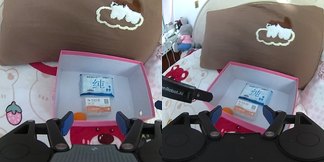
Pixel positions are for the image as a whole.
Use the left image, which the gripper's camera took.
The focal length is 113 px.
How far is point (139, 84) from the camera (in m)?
0.386
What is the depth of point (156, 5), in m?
0.258
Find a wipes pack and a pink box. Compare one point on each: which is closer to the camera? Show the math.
Wipes pack: pixel (96, 86), depth: about 38.6 cm
Pink box: pixel (148, 86), depth: about 34.0 cm
Comparison: 34.0 < 38.6
Closer to the camera: pink box
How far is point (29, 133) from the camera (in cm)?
6.9
